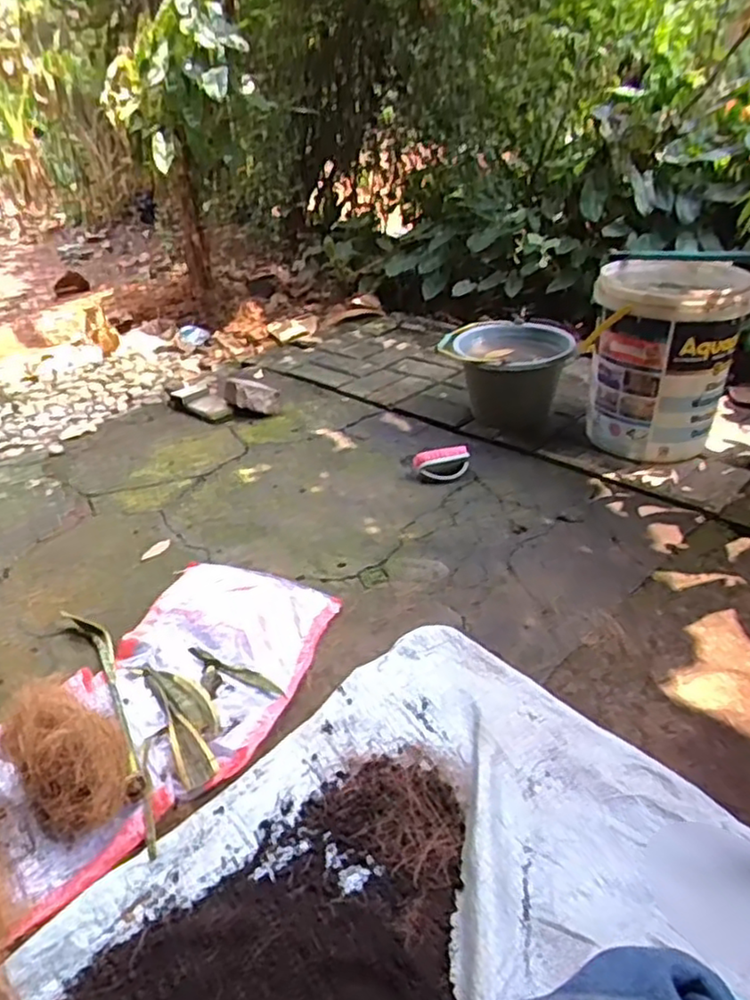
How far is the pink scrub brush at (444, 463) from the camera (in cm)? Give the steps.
Opposite edges: (411, 467), (470, 458)
Actual size parallel to the image plane: about 12.7 cm
Size in the image = sqrt((470 - 411)^2 + (467 - 458)^2) = 60 px
Focal length: about 700 px
Depth = focal length * actual size / size in the image = 700 * 12.7 / 60 = 148.2 cm
